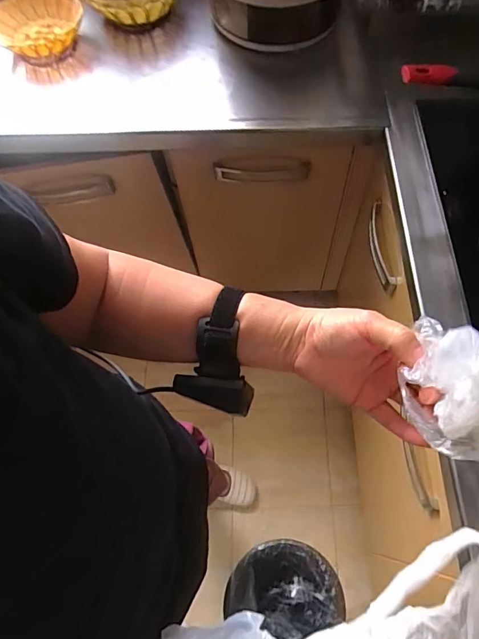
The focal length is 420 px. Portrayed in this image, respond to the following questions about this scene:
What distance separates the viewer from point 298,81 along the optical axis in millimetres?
977

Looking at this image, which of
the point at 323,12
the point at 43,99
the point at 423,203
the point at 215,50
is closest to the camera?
the point at 423,203

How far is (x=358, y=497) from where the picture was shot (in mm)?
1281

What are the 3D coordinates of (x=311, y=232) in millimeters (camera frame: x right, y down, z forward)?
(184, -215, 1061)

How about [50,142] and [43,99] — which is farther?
[43,99]

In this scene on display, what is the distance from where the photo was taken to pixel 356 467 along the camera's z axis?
1314mm

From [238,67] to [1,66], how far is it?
56.2 centimetres

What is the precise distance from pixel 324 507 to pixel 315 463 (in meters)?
0.140

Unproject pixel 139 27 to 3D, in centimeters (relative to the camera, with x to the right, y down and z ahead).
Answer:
(-22.1, -65.4, 99.0)

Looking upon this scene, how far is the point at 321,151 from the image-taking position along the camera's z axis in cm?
91.4

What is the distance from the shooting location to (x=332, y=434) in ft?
4.515

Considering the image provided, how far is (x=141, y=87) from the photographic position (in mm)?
980

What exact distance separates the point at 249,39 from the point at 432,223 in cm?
55.2

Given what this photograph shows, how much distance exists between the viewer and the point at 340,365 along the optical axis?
355 millimetres

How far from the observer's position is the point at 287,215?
1044mm

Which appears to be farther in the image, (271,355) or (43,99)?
(43,99)

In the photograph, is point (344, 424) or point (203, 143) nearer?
point (203, 143)

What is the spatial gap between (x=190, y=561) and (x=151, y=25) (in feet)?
3.479

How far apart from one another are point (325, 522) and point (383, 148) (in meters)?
1.023

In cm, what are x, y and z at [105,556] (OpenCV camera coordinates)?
(-14.8, 26.5, 47.4)

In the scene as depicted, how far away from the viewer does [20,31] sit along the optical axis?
101.9 centimetres

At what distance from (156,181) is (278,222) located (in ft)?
0.999

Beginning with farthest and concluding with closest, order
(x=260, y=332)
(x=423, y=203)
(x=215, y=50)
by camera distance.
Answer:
(x=215, y=50) > (x=423, y=203) > (x=260, y=332)
